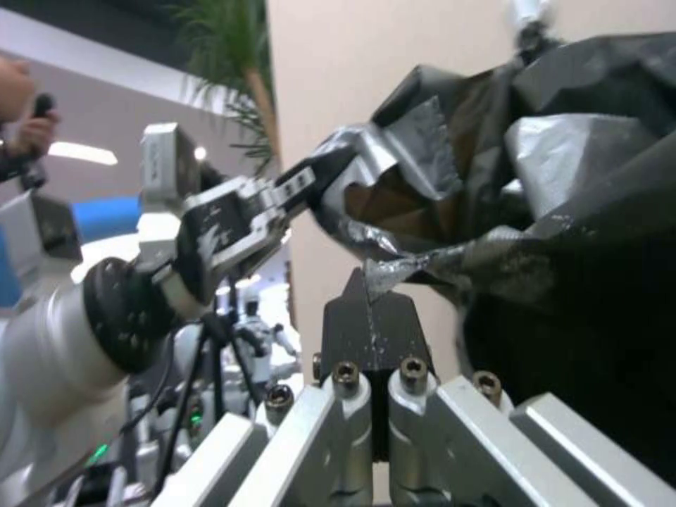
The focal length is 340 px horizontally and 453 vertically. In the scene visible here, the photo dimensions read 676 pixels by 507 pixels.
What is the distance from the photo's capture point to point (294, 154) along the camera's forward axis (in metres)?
0.808

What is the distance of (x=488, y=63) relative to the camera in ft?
1.302
